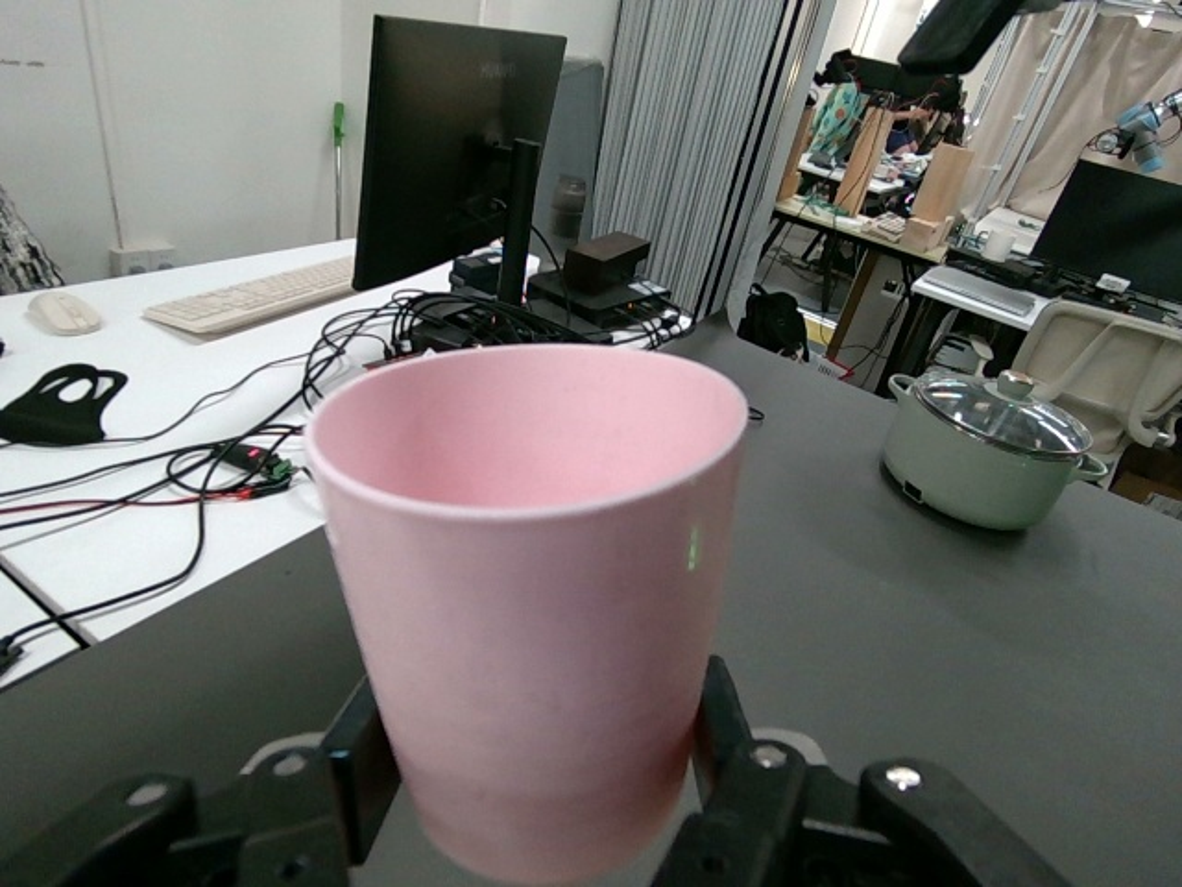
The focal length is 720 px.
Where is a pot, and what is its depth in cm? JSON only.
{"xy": [979, 451], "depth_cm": 92.0}
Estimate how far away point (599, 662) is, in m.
0.097
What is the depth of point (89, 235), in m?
1.972
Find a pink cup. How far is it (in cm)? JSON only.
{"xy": [527, 738], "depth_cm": 10.3}
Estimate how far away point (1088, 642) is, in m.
0.822
